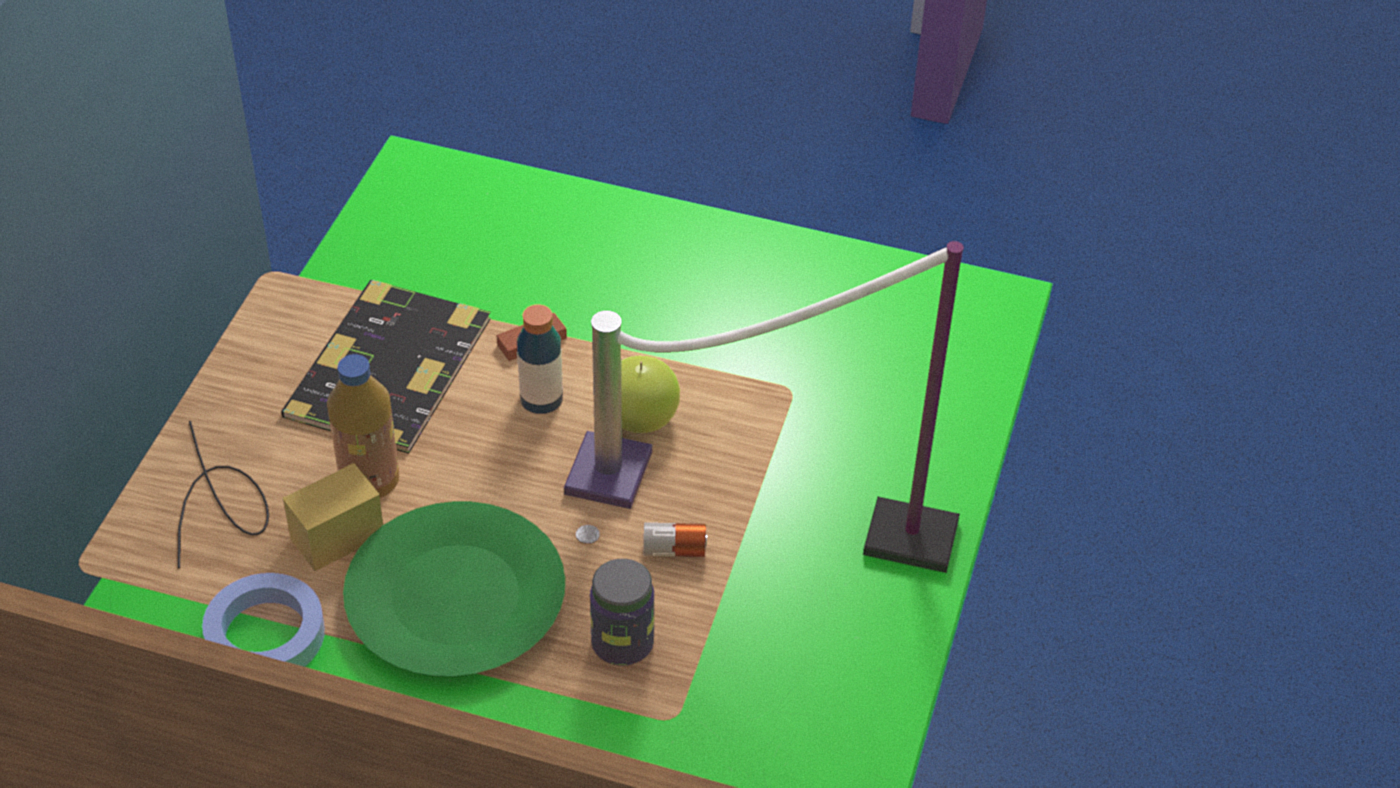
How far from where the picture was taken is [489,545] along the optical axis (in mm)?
2040

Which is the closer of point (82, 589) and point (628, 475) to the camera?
point (628, 475)

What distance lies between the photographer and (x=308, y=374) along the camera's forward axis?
218.9 centimetres

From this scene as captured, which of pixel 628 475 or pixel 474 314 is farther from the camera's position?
pixel 474 314

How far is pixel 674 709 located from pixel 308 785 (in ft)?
1.77

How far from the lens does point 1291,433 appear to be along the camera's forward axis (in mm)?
3433

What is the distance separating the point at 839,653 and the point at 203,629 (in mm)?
600

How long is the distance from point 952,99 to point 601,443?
6.745 ft

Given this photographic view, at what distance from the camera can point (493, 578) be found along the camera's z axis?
2.01m

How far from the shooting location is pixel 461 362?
221.5cm

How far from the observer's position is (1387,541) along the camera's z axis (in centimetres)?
327.7

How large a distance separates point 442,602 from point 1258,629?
1605 mm

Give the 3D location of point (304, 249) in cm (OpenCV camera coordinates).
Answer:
(-70.6, -25.8, 368.8)

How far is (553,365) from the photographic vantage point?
212.6 centimetres

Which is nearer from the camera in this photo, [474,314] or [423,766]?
[423,766]

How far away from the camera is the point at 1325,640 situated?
10.300 ft

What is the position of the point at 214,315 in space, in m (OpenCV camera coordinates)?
(-0.610, -0.099, 2.599)
